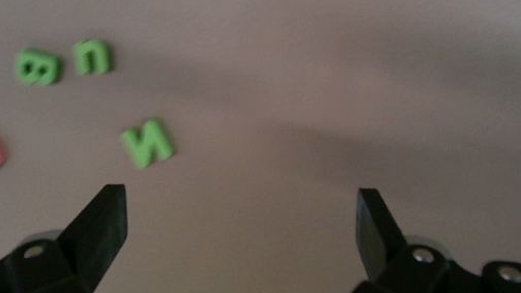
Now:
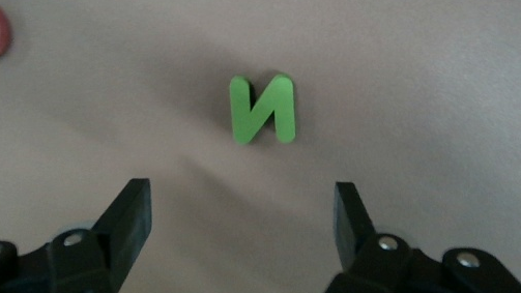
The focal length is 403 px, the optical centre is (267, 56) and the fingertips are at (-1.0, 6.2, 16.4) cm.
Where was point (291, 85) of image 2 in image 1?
[156, 124]
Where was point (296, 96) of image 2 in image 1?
[166, 128]
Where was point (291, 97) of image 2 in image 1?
[159, 131]
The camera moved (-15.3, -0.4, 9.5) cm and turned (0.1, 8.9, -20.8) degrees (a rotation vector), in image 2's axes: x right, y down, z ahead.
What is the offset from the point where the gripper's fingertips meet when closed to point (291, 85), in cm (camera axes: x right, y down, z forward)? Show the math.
In image 1: (156, 124)
Lens distortion: small
With the camera's turn undone = (156, 124) rotated by (-0.1, -8.9, 20.8) degrees = (68, 71)
Disparity in x = 68 - 291 = -223 px
Pixels from centre = 68 - 267 = -199 px
Depth = (focal length * move right - pixels from centre * move ahead) / disparity = (403 * (-15.3) - (-199) * 9.5) / (-223) = (-6165.9 - (-1890.5)) / (-223) = -4275.4 / (-223) = 19.2 cm
Right of the camera = (x - centre x) * depth / focal length = (291 - 267) * 19.2 / 403 = 1.1 cm
Down from the camera = (y - centre y) * depth / focal length = (85 - 56) * 19.2 / 403 = 1.4 cm
Offset = (right, down, depth) - fingertips = (1.1, 1.4, 19.2) - (-1.0, 6.2, 16.4) = (2.1, -4.8, 2.8) cm
Would closing now pinch that exact spot? no
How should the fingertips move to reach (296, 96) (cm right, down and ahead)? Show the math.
In image 1: (166, 128)
Lens distortion: small
With the camera's turn undone = (166, 128) rotated by (-0.1, -8.9, 20.8) degrees = (77, 78)
Disparity in x = 77 - 296 = -219 px
Pixels from centre = 77 - 267 = -190 px
Depth = (focal length * move right - pixels from centre * move ahead) / disparity = (403 * (-15.3) - (-190) * 9.5) / (-219) = (-6165.9 - (-1805)) / (-219) = -4360.9 / (-219) = 19.9 cm
Right of the camera = (x - centre x) * depth / focal length = (296 - 267) * 19.9 / 403 = 1.4 cm
Down from the camera = (y - centre y) * depth / focal length = (96 - 56) * 19.9 / 403 = 2.0 cm
Offset = (right, down, depth) - fingertips = (1.4, 2.0, 19.9) - (-1.0, 6.2, 16.4) = (2.4, -4.2, 3.5) cm
Would closing now pinch that exact spot? no
